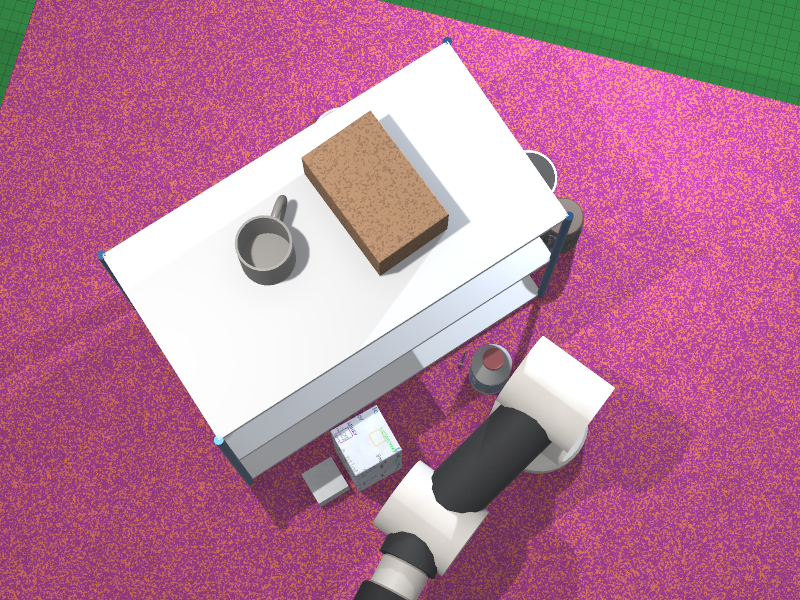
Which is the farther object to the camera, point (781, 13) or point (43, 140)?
point (781, 13)

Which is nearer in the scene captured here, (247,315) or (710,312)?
(247,315)

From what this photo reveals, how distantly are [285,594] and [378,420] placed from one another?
327mm

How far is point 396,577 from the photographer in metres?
2.278

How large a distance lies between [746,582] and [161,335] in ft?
3.073

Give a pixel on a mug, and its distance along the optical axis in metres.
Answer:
[266, 246], 2.118 metres

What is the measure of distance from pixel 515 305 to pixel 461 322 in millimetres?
83

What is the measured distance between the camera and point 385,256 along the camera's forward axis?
2.048 metres

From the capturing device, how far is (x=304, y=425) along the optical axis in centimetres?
251.0

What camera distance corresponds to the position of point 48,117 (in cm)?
262.1

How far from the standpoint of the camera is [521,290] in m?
2.553

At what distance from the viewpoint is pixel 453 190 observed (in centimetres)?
213.8

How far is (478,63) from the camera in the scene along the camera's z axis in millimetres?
2639

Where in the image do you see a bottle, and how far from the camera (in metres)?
(490, 369), 2.404 metres

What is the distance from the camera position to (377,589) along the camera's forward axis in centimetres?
227.0

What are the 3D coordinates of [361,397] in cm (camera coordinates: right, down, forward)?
(-5.6, 14.1, 251.9)

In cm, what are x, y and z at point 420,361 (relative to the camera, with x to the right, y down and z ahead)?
(3.0, 8.9, 253.0)

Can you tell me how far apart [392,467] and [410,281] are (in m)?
0.416

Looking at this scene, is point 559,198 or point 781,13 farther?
point 781,13
